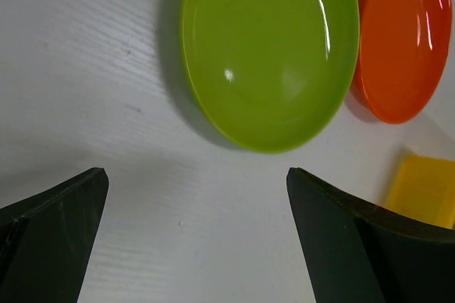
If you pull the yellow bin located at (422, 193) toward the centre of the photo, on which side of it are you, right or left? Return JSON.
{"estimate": "left"}
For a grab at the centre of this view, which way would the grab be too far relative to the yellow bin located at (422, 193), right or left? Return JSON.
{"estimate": "left"}
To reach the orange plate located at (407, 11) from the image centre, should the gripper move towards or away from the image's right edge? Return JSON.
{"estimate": "towards"}
